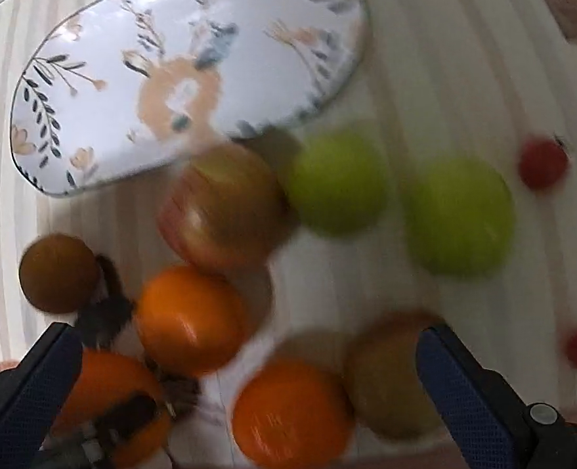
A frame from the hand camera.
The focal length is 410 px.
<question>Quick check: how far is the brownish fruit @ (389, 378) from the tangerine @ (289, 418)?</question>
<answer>1.7 inches</answer>
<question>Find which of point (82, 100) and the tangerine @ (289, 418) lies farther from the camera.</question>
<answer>Point (82, 100)</answer>
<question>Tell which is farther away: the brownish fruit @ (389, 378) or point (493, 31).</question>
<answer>Point (493, 31)</answer>
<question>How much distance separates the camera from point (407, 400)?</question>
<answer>5.7 inches</answer>
